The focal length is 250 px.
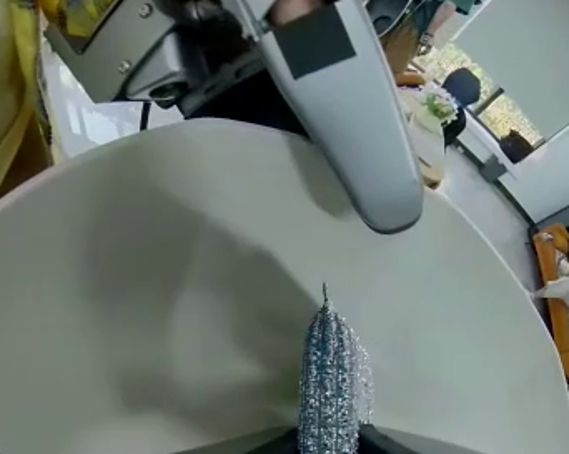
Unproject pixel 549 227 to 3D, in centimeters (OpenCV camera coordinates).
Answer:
(283.1, -21.8, 188.0)

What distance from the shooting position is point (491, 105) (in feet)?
7.814

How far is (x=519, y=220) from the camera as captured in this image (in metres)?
2.429

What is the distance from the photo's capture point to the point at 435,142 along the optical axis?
1122mm

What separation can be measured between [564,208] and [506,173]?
2.824 feet

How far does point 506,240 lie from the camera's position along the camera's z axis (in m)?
1.990

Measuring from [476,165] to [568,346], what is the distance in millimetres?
2473

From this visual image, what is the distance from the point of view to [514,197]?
2571 millimetres

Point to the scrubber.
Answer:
(331,448)

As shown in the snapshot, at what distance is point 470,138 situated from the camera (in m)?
2.695

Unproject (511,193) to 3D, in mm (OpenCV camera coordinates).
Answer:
(2919, -643, 2591)

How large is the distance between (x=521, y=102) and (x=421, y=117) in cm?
243.1

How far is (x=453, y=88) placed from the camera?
2232 millimetres

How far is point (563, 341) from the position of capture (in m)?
1.115
